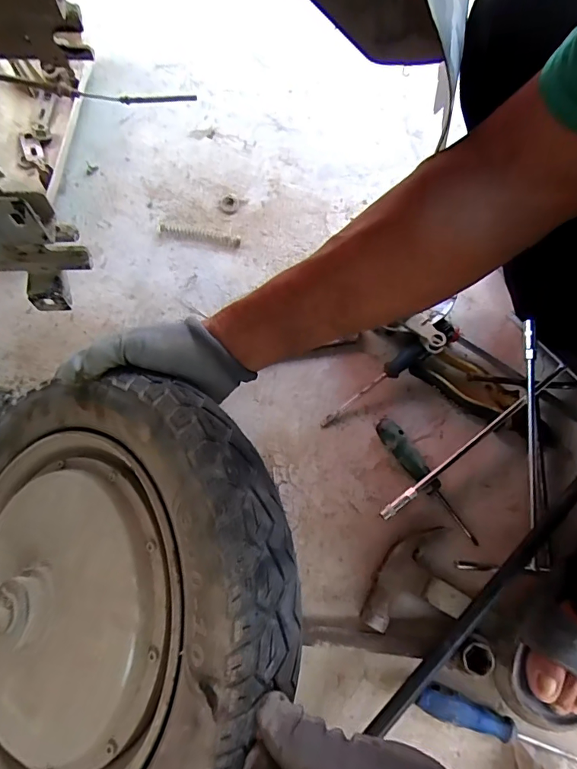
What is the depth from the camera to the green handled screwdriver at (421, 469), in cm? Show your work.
Opposite edges: (379, 420), (476, 545)
True span across the view: about 18.0 cm
Span in the image = sqrt((476 - 379)^2 + (545 - 420)^2) = 158 px
Focal length: about 440 px
Distance from the camera = focal length * true span / span in the image = 440 * 18.0 / 158 = 50.1 cm
